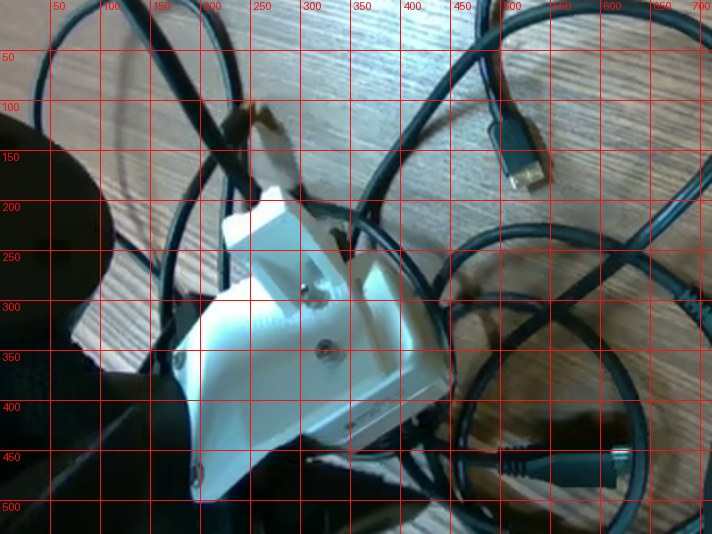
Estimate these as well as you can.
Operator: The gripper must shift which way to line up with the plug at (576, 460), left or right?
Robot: Right
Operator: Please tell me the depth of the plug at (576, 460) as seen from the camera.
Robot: Approximately 23.6 cm
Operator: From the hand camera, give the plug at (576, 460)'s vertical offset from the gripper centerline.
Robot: Down by 10.7 cm
